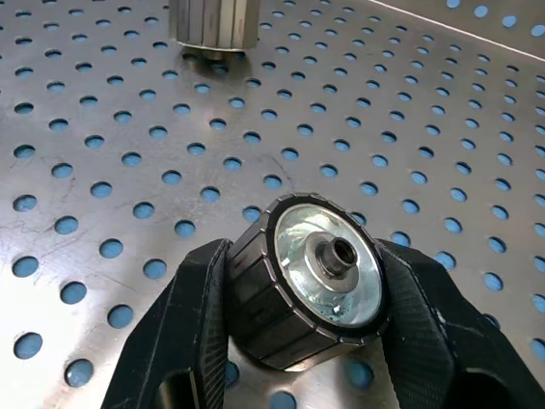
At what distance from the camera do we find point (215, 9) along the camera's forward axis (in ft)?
0.509

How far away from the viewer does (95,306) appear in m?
0.102

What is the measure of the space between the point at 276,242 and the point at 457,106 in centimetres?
15.5

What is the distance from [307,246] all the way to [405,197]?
0.255 ft

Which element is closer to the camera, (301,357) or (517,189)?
(301,357)

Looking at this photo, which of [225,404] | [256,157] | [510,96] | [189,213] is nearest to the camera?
[225,404]

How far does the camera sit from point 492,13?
22.8cm

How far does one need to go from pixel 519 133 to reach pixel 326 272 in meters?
0.158

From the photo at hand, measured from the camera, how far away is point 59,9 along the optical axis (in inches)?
7.38

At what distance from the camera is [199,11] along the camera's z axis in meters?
0.155

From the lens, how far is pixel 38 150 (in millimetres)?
131

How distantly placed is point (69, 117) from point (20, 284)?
0.232 ft

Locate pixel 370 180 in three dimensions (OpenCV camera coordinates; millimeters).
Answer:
(38, -9, 151)

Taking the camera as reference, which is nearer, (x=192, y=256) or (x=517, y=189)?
(x=192, y=256)

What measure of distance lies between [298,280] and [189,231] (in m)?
0.052

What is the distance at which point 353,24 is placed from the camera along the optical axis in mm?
229

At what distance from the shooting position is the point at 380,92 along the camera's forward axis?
190 mm

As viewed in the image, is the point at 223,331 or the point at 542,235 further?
the point at 542,235

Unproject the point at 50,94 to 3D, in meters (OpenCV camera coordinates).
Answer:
(-0.090, -0.045, 0.150)

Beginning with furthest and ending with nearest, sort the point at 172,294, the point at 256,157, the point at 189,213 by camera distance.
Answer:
1. the point at 256,157
2. the point at 189,213
3. the point at 172,294

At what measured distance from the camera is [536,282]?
0.441 ft

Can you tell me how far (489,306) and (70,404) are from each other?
126 millimetres

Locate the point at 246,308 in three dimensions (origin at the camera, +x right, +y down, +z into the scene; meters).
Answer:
(-0.006, 0.024, 0.086)
